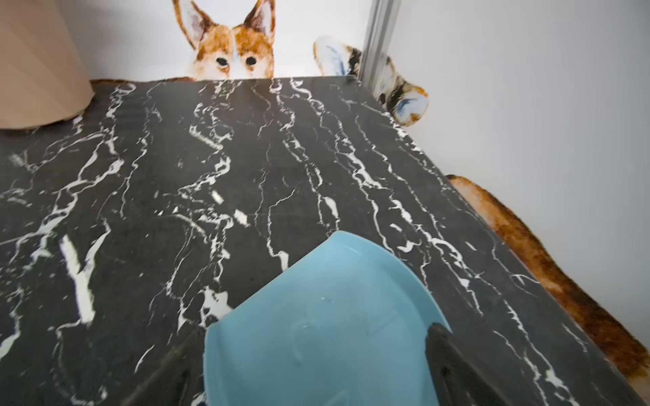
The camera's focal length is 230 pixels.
In this photo, of pixel (x=231, y=19) and pixel (x=517, y=31), the more distant one is pixel (x=231, y=19).
From where the picture was taken, pixel (x=165, y=315) is about 6.1 in away.
The range from the camera to pixel (x=343, y=33) is 15.6 in.
